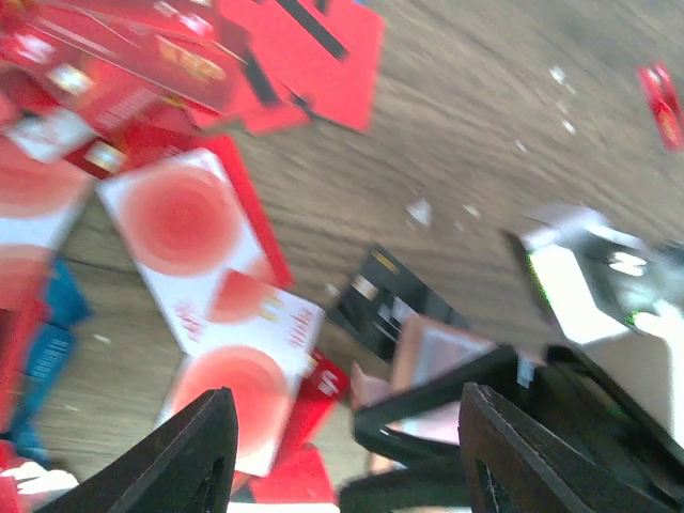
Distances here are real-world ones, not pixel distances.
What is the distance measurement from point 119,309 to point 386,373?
140mm

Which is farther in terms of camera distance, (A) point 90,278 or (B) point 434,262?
(B) point 434,262

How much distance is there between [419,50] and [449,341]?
0.633ft

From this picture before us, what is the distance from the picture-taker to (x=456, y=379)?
177mm

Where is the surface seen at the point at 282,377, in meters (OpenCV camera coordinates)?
(-0.032, 0.059, 0.209)

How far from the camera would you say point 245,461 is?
195 millimetres

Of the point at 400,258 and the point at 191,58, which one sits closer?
the point at 191,58

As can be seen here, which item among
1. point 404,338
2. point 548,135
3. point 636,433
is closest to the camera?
point 636,433

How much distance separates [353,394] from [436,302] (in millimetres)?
76

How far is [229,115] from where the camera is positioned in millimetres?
215

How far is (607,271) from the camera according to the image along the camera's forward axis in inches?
4.71

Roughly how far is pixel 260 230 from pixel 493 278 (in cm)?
15.9

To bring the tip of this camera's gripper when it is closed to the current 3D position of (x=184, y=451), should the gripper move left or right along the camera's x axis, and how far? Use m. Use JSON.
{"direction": "left", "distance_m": 0.027}

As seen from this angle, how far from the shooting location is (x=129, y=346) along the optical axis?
0.18 meters

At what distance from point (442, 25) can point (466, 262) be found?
0.17 m

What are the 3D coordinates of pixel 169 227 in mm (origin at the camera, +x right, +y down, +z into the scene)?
(-83, -15, 195)

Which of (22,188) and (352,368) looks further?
(352,368)

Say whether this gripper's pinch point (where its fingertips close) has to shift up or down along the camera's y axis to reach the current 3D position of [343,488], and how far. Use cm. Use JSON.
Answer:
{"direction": "down", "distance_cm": 4.2}

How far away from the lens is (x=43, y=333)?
16.6cm

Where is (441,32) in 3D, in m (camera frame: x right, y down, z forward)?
(0.067, -0.161, 0.293)

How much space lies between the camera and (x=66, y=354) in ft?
0.56

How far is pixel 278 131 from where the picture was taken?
22.9 cm

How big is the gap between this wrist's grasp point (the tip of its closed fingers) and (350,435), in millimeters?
139

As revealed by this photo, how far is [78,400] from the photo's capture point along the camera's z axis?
0.17 metres

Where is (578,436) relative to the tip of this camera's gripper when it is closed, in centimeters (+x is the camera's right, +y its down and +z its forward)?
(6.9, 1.8, 2.9)

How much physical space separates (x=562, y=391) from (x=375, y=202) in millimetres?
143

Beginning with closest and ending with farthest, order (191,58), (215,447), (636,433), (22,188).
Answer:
1. (215,447)
2. (636,433)
3. (22,188)
4. (191,58)
